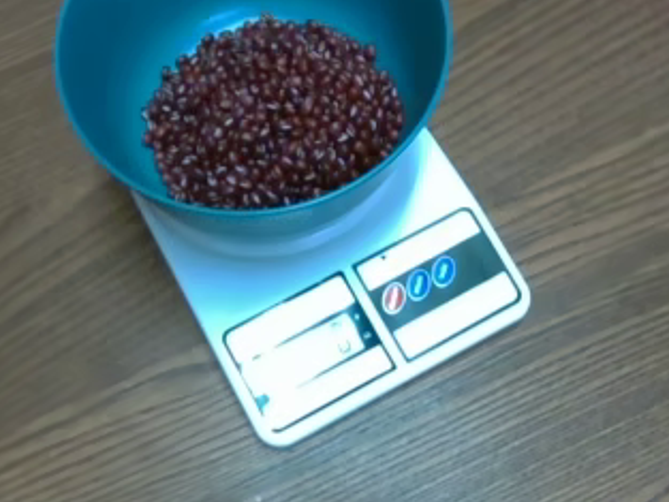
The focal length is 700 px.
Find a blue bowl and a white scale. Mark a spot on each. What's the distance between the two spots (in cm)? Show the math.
Blue bowl: at (152, 1), depth ≈ 33.6 cm
White scale: at (338, 306), depth ≈ 34.4 cm
Gap across the image ≈ 17.4 cm
Depth gap = 34.4 - 33.6 = 0.8 cm
Straight-line distance = √(gap across the image² + depth gap²) = √(17.4² + 0.8²) = 17.4 cm
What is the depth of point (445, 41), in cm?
28.8
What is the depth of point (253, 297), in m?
0.344
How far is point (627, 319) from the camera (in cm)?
35.8
